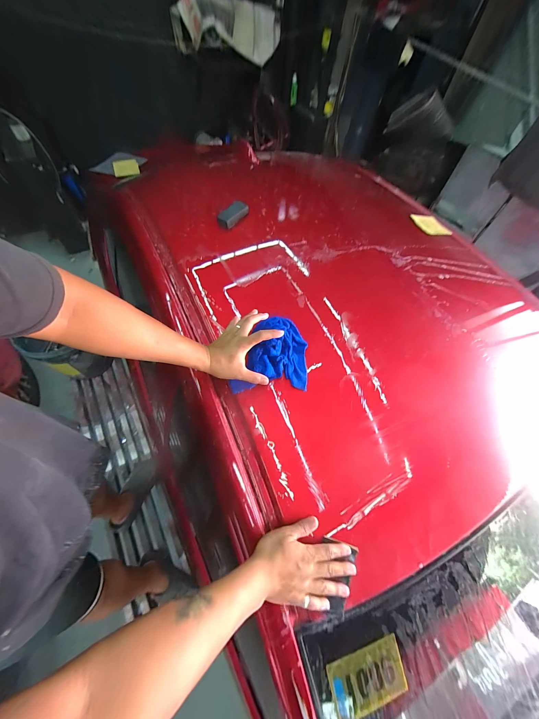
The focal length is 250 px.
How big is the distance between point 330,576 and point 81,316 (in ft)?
1.892

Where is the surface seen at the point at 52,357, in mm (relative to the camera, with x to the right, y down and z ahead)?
(-995, -9, 1127)

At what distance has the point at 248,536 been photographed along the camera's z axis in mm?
488

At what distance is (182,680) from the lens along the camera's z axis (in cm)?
26.2

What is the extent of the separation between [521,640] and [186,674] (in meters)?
2.228

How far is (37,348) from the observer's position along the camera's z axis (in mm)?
1070

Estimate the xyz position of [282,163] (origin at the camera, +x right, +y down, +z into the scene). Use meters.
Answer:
(0.060, -0.939, 1.175)

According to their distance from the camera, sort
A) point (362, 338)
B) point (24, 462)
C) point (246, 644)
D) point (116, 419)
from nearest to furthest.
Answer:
point (24, 462), point (362, 338), point (246, 644), point (116, 419)

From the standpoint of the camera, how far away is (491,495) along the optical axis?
1.757ft

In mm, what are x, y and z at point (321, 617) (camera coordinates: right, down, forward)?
(92, 453, 431)

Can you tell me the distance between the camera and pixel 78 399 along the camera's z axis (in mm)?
1353

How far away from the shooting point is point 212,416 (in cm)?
53.3

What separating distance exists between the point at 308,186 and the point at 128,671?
1.550 meters

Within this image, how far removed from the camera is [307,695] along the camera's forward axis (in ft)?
1.410

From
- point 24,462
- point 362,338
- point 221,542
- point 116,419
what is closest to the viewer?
point 24,462

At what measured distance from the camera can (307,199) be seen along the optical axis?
125.8 cm

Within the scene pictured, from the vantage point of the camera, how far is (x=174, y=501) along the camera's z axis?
1086 millimetres

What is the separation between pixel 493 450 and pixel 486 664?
1.680 meters

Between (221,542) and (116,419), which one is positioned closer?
(221,542)

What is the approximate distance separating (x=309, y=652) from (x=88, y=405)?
1.462 meters

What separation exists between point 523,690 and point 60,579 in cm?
210.7

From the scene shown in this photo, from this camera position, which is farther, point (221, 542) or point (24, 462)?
point (221, 542)

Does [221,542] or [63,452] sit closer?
[63,452]
